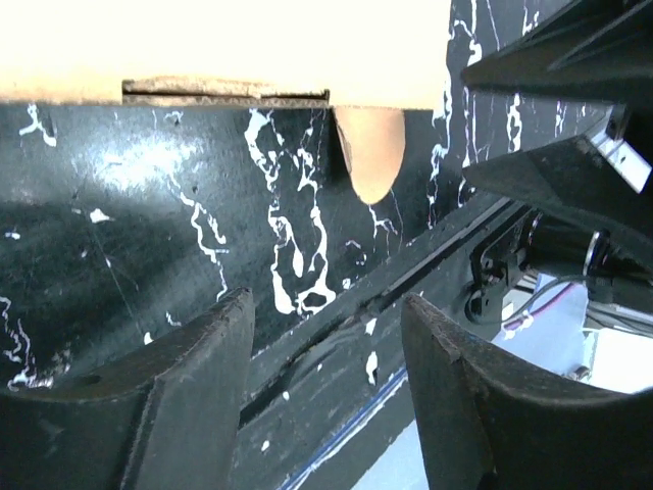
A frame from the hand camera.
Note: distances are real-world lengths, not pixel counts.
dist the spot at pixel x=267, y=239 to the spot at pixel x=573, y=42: 16cm
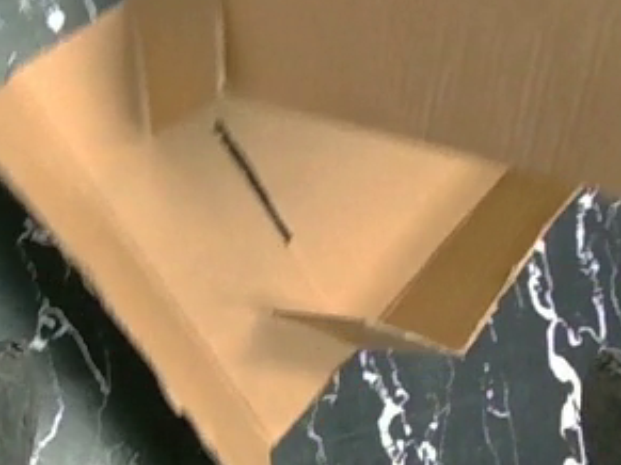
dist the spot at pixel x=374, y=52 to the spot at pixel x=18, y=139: 12cm
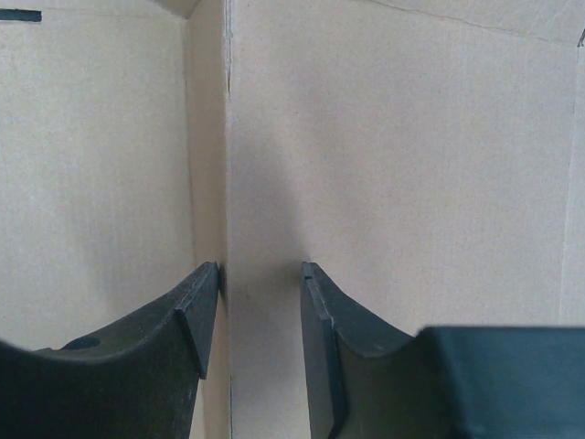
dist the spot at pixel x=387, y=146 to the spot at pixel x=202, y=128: 8cm
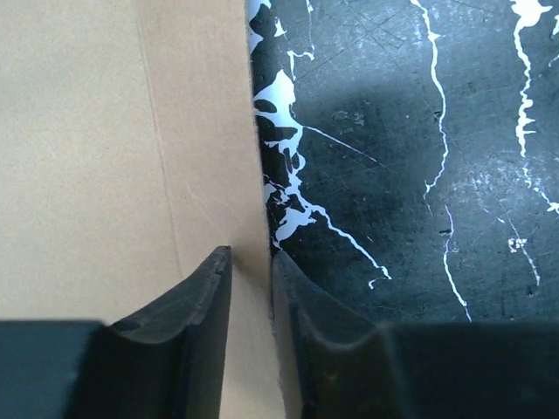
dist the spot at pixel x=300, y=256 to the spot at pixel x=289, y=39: 9cm
